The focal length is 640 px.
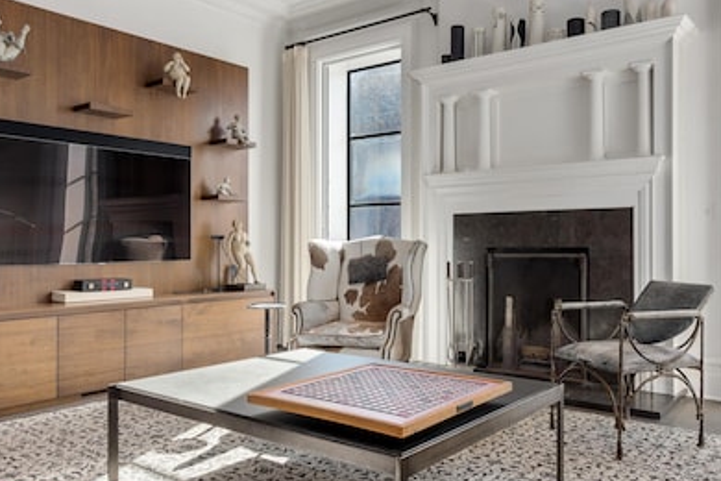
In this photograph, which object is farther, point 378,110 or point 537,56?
point 378,110

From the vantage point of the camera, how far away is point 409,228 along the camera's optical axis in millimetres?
5075

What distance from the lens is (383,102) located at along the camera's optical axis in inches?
222

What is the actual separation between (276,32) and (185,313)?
2.84 metres

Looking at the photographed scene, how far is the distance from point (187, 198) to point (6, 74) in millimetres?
1461

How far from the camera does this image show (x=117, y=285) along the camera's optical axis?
4499 mm

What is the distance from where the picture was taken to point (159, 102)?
497 centimetres

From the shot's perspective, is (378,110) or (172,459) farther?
(378,110)

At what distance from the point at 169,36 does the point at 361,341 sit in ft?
9.86

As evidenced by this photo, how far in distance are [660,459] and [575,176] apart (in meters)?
1.93

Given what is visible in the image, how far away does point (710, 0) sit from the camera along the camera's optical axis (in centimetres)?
366

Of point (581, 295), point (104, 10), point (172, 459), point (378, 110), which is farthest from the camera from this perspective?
point (378, 110)

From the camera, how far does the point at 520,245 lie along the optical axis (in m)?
4.27

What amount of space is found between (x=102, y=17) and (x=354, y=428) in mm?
4010

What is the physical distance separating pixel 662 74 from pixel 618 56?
0.31 meters

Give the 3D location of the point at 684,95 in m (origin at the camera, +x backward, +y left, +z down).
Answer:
(-3.71, -1.96, -0.88)

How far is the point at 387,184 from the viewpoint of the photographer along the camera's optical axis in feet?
18.3

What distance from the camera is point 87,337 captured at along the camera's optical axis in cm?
402

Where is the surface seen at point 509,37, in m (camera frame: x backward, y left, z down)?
(-4.39, -1.04, -1.41)

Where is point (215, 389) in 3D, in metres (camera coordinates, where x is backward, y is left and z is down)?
(-2.44, 0.54, 0.56)

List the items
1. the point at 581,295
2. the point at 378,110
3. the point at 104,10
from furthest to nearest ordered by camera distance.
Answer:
the point at 378,110
the point at 104,10
the point at 581,295

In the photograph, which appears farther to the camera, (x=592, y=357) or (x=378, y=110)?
(x=378, y=110)

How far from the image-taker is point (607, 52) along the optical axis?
12.7ft
